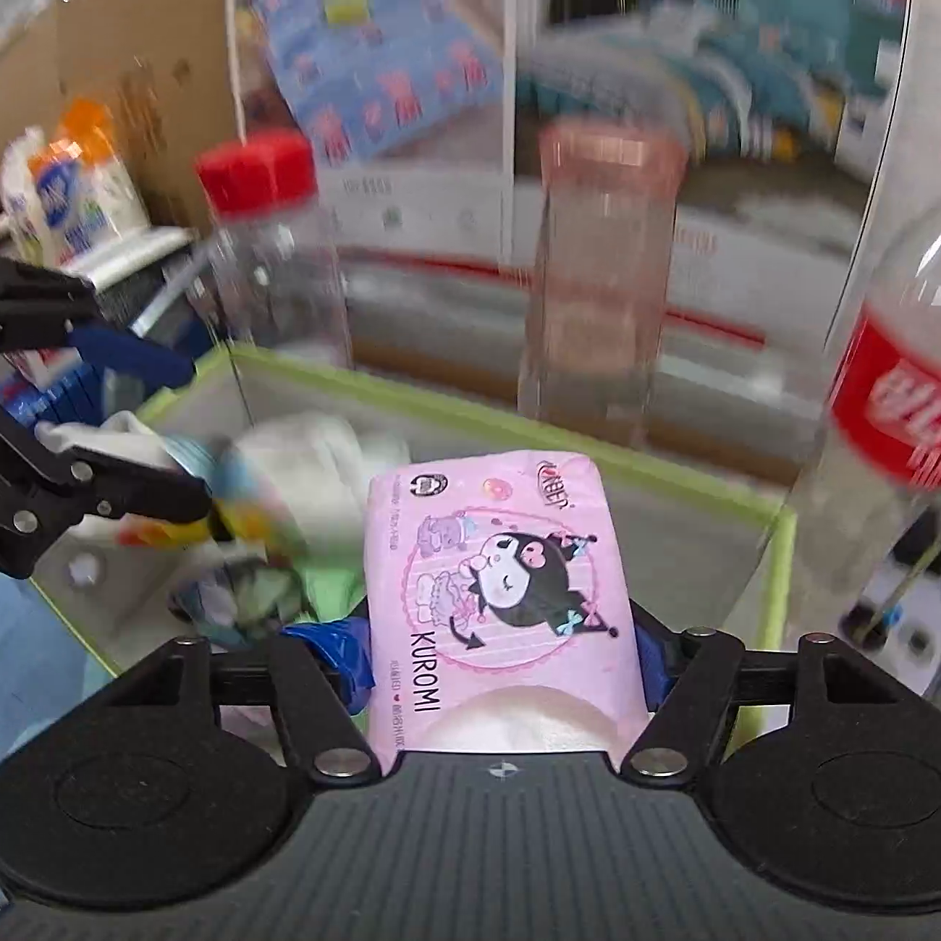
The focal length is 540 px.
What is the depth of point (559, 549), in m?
0.13
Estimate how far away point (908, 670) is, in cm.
20.9
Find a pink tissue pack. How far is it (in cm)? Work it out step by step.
Pixel: (495, 583)
Endpoints: (370, 613), (628, 604)
Size in the image = sqrt((628 - 370)^2 + (613 - 604)^2) = 258 px
Actual size: about 6.0 cm
Distance = focal length * actual size / size in the image = 540 * 6.0 / 258 = 12.6 cm
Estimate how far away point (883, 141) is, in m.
0.18
